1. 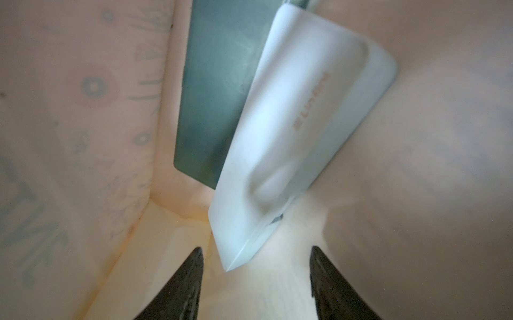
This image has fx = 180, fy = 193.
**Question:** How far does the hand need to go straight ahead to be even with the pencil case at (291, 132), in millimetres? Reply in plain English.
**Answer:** Around 34 mm to go.

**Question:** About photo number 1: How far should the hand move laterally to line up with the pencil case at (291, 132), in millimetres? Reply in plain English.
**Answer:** Looks like 21 mm right.

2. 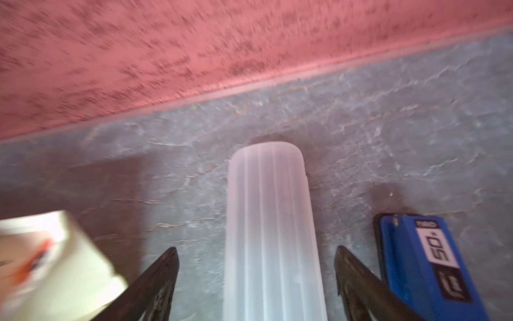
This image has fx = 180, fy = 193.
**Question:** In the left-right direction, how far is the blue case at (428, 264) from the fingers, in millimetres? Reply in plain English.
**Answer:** It's 101 mm right.

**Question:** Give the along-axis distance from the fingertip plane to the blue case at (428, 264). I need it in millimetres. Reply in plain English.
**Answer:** 5 mm along the approach axis.

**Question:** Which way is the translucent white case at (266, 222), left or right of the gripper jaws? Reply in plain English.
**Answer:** Right.

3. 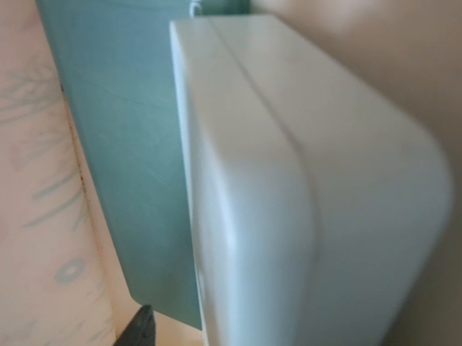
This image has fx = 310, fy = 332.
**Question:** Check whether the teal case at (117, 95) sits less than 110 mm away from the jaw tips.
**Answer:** yep

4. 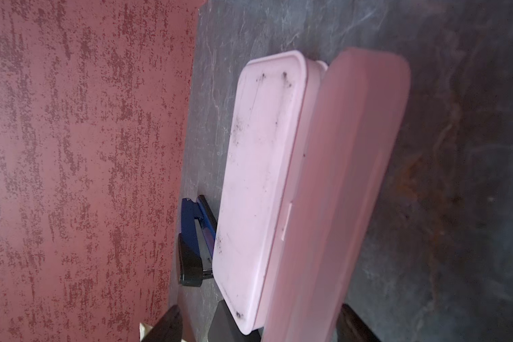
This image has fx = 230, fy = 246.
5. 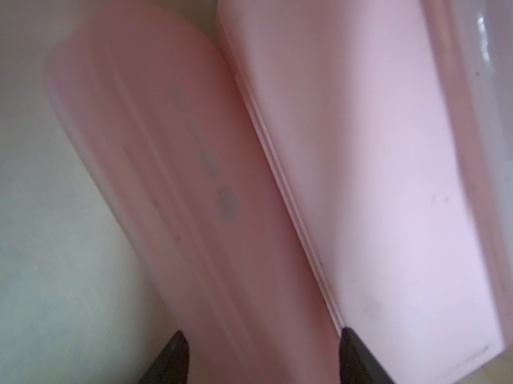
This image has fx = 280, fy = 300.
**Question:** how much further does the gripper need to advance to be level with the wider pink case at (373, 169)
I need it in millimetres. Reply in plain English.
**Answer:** Approximately 31 mm.

